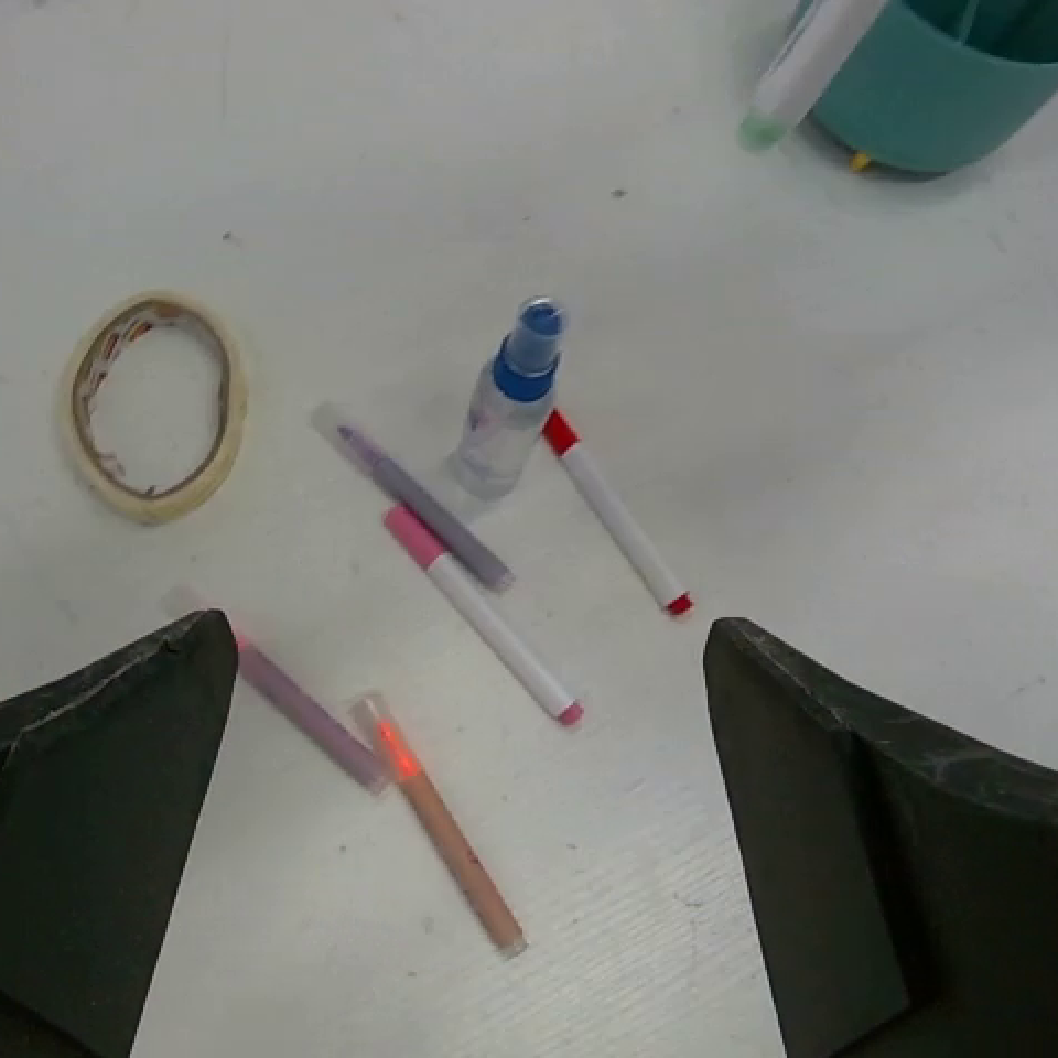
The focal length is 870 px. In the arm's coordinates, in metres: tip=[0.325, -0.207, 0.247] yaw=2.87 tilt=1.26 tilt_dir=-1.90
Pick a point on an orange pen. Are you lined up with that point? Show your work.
Orange pen: pixel (444, 821)
Going straight down, the gripper lands at: (391, 771)
Gap right in the image ≈ 0.022 m
Gap up in the image ≈ -0.019 m
Image right, in the arm's axes = (cos(yaw), sin(yaw)) = (cos(2.87), sin(2.87)) = (-0.963, 0.268)
Image up, in the arm's axes = (-sin(yaw), cos(yaw)) = (-0.268, -0.963)
Move = gap right * image right + gap up * image up = 0.022 * (-0.963, 0.268) + (-0.019) * (-0.268, -0.963) = (-0.016, 0.024) m
Goal = tip + move = (0.325, -0.207) + (-0.016, 0.024) = (0.309, -0.183) m
Length of the move = sqrt((-0.016)^2 + 0.024^2) = 0.029 m
Lined up (within 0.02 m)? 0.029 >= 0.02, so no
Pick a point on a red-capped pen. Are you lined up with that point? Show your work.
Red-capped pen: pixel (618, 512)
Going straight down, the gripper lands at: (391, 771)
Gap right in the image ≈ 0.100 m
Gap up in the image ≈ 0.118 m
Image right, in the arm's axes = (cos(yaw), sin(yaw)) = (cos(2.87), sin(2.87)) = (-0.963, 0.268)
Image up, in the arm's axes = (-sin(yaw), cos(yaw)) = (-0.268, -0.963)
Move = gap right * image right + gap up * image up = 0.100 * (-0.963, 0.268) + 0.118 * (-0.268, -0.963) = (-0.128, -0.087) m
Goal = tip + move = (0.325, -0.207) + (-0.128, -0.087) = (0.197, -0.294) m
Length of the move = sqrt((-0.128)^2 + (-0.087)^2) = 0.155 m
Lined up (within 0.02 m)? 0.155 >= 0.02, so no
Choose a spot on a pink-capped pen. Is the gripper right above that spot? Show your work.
Pink-capped pen: pixel (481, 613)
Going straight down, the gripper lands at: (391, 771)
Gap right in the image ≈ 0.036 m
Gap up in the image ≈ 0.068 m
Image right, in the arm's axes = (cos(yaw), sin(yaw)) = (cos(2.87), sin(2.87)) = (-0.963, 0.268)
Image up, in the arm's axes = (-sin(yaw), cos(yaw)) = (-0.268, -0.963)
Move = gap right * image right + gap up * image up = 0.036 * (-0.963, 0.268) + 0.068 * (-0.268, -0.963) = (-0.053, -0.056) m
Goal = tip + move = (0.325, -0.207) + (-0.053, -0.056) = (0.272, -0.263) m
Length of the move = sqrt((-0.053)^2 + (-0.056)^2) = 0.077 m
Lined up (within 0.02 m)? 0.077 >= 0.02, so no
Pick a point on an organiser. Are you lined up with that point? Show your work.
Organiser: pixel (955, 78)
Going straight down, the gripper lands at: (391, 771)
Gap right in the image ≈ 0.257 m
Gap up in the image ≈ 0.327 m
Image right, in the arm's axes = (cos(yaw), sin(yaw)) = (cos(2.87), sin(2.87)) = (-0.963, 0.268)
Image up, in the arm's axes = (-sin(yaw), cos(yaw)) = (-0.268, -0.963)
Move = gap right * image right + gap up * image up = 0.257 * (-0.963, 0.268) + 0.327 * (-0.268, -0.963) = (-0.335, -0.246) m
Goal = tip + move = (0.325, -0.207) + (-0.335, -0.246) = (-0.010, -0.453) m
Length of the move = sqrt((-0.335)^2 + (-0.246)^2) = 0.416 m
Lined up (within 0.02 m)? 0.416 >= 0.02, so no
